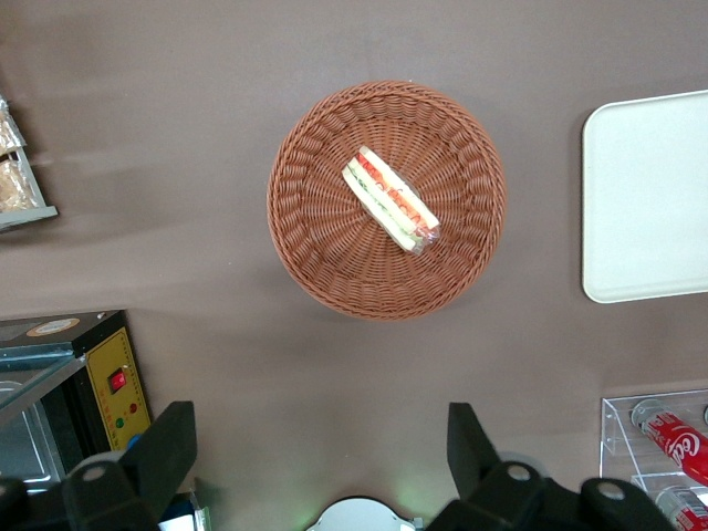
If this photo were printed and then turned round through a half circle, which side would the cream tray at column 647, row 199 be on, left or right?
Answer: Left.
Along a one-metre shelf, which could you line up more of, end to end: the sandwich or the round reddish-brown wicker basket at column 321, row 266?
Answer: The sandwich.
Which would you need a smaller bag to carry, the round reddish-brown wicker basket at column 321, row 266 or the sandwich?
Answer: The sandwich.
